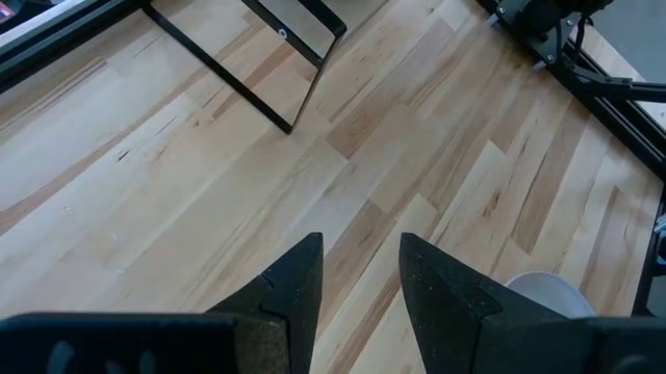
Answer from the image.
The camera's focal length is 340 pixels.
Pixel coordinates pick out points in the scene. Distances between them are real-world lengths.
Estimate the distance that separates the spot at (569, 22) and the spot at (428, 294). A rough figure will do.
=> 63 cm
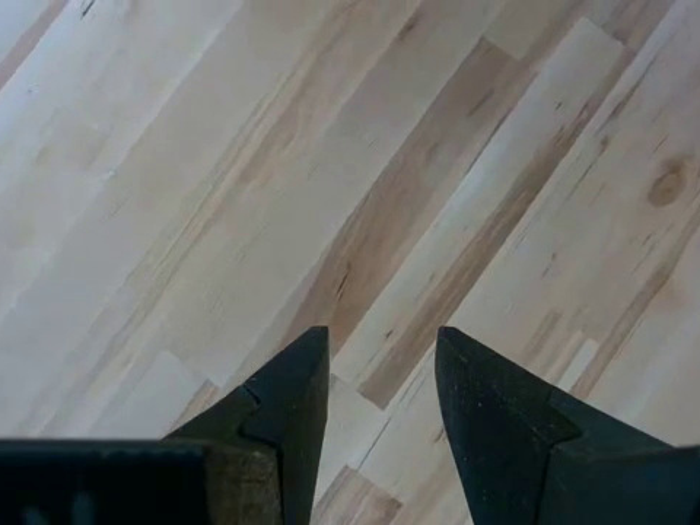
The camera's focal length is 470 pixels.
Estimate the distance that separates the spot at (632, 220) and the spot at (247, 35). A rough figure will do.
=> 27 cm
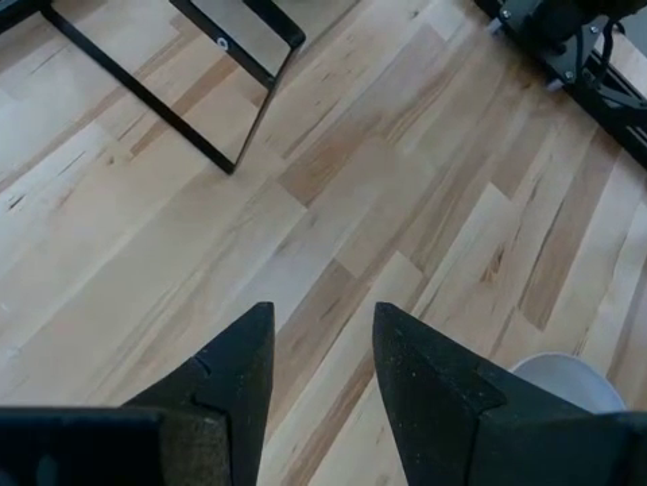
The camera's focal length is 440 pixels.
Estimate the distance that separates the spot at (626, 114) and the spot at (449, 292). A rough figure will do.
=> 36 cm
